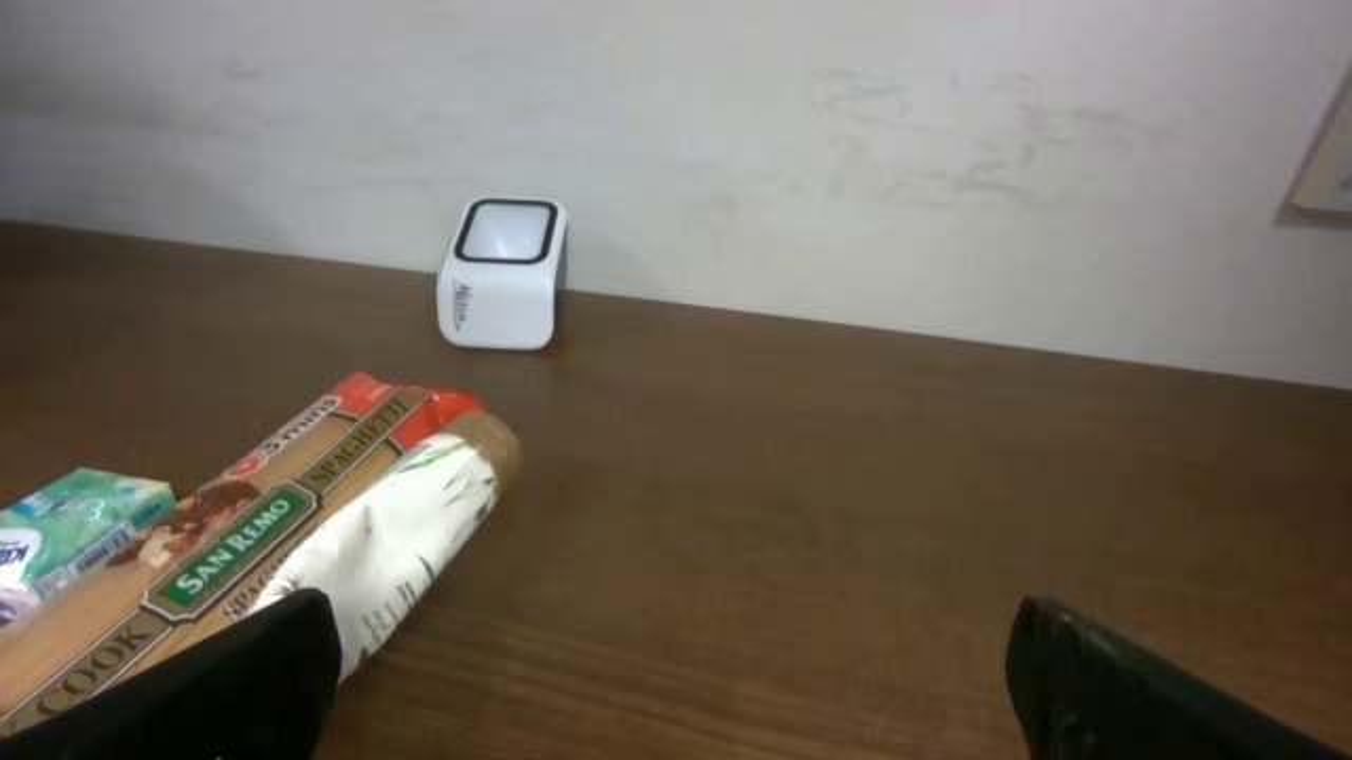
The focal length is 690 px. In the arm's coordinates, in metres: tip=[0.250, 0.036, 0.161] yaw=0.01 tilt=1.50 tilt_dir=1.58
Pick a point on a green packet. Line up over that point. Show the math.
Green packet: at (81, 518)
Spot straight below the gripper: below the picture
Offset right in the picture ~ -0.236 m
Offset up in the picture ~ 0.146 m
Picture right, in the arm's axes = (cos(yaw), sin(yaw)) = (cos(0.01), sin(0.01)) = (1.000, 0.010)
Picture up, in the arm's axes = (-sin(yaw), cos(yaw)) = (-0.010, 1.000)
Move = offset right * picture right + offset up * picture up = -0.236 * (1.000, 0.010) + 0.146 * (-0.010, 1.000) = (-0.237, 0.144) m
Goal = tip + move = (0.250, 0.036) + (-0.237, 0.144) = (0.013, 0.180) m
Length of the move = sqrt((-0.237)**2 + 0.144**2) = 0.277 m
Lined up already (within 0.02 m)? 0.277 >= 0.02, so no
